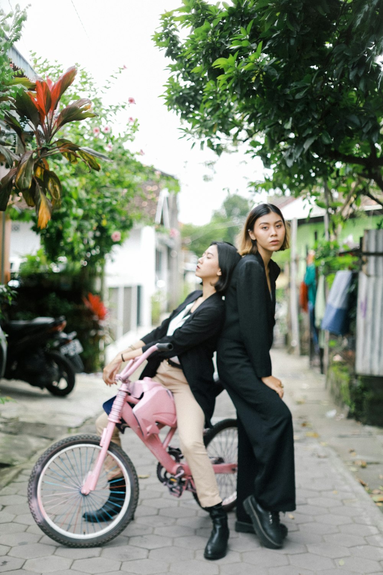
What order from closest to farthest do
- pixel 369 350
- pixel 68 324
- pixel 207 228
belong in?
1. pixel 369 350
2. pixel 68 324
3. pixel 207 228

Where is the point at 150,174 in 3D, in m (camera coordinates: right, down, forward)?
(-0.56, -1.55, 7.45)

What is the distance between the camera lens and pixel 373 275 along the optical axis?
585cm

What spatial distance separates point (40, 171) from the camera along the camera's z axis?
338 cm

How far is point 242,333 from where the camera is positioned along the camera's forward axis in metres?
3.24

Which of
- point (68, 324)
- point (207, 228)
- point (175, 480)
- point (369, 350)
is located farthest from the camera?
point (207, 228)

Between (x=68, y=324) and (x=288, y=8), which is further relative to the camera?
(x=68, y=324)

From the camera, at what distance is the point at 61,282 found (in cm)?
831

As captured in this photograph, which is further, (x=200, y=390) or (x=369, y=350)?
(x=369, y=350)

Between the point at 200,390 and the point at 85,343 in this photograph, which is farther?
the point at 85,343

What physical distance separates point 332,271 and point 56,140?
5219mm

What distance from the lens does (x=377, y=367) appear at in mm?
5832

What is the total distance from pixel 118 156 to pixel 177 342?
3682 mm

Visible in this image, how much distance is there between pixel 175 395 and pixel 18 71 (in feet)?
6.92

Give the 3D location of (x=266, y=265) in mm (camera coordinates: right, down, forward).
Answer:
(476, -140, 3459)

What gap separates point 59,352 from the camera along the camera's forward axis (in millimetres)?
7000

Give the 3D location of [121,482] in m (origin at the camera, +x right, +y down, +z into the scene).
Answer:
(-0.43, 1.20, 3.34)

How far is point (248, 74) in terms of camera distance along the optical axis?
3246 millimetres

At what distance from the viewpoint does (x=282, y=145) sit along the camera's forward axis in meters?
4.58

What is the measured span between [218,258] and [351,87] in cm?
133

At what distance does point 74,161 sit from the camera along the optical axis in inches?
137

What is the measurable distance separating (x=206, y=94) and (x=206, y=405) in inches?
84.4

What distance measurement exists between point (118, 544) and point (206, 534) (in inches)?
22.4
